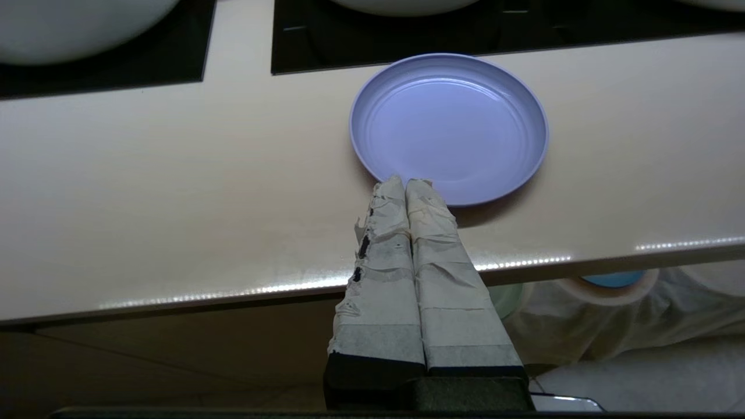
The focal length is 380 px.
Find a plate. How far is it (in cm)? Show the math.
Location: (447, 123)
Edge pixels: (357, 94), (542, 161)
Span in the image = √((542 - 357)² + (161 - 94)²) = 197 px
True span ≈ 19.4 cm
Depth = focal length · true span / span in the image = 380 · 19.4 / 197 = 37.4 cm
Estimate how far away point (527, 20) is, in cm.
48.9
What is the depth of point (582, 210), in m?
0.356
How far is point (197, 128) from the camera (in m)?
0.418
